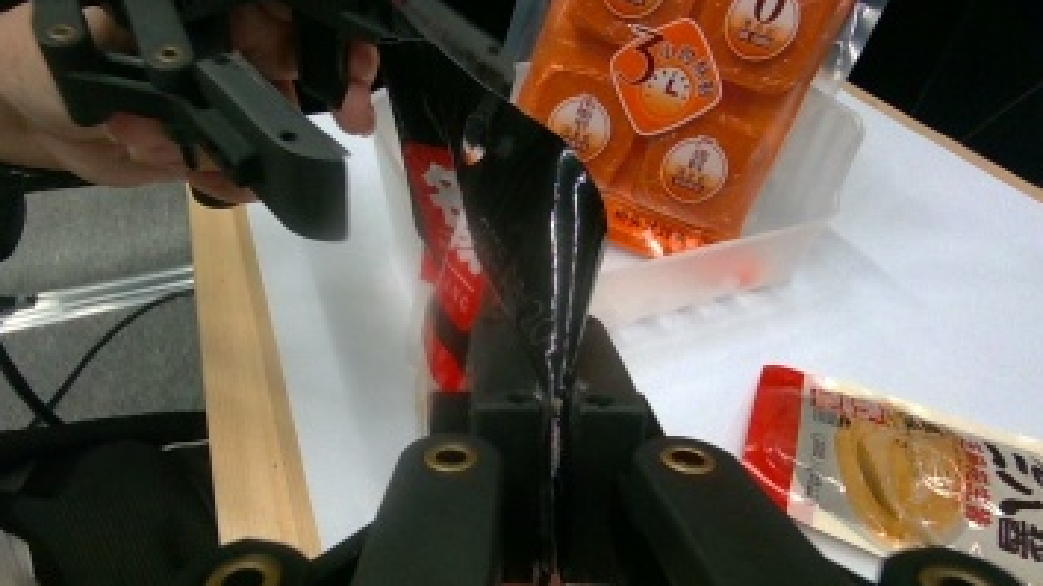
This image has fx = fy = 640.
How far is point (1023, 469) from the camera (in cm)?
26.4
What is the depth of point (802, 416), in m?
0.287
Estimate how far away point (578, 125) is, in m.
0.361
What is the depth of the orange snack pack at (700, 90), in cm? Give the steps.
True span ≈ 14.5 cm
Edges: (548, 13), (784, 133)
Span in pixels = sqrt((784 - 548)^2 + (133 - 13)^2) = 265 px
Depth = focal length * true span / span in pixels = 640 * 14.5 / 265 = 35.0 cm
